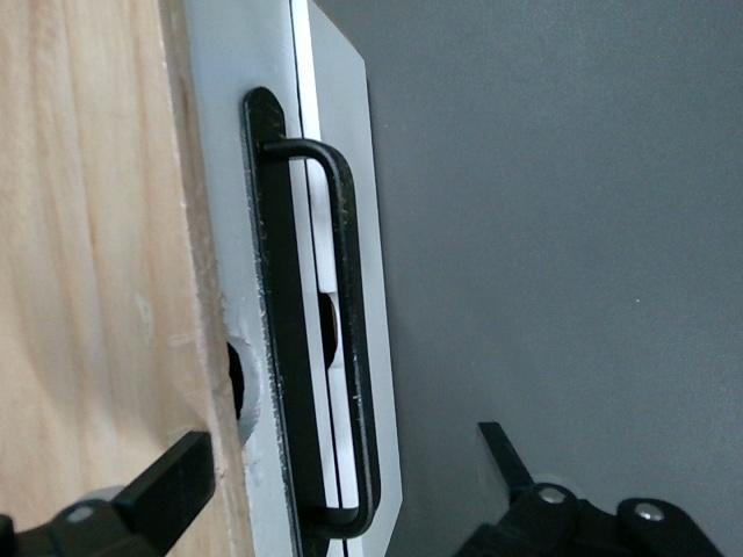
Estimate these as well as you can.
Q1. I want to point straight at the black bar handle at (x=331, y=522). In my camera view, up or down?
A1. down

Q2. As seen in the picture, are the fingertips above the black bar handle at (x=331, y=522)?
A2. yes

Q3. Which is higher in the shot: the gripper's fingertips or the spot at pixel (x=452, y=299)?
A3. the spot at pixel (x=452, y=299)

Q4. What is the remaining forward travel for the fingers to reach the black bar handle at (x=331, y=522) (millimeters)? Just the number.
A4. 27

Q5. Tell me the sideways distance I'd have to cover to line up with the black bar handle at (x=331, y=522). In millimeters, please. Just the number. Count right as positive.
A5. -9

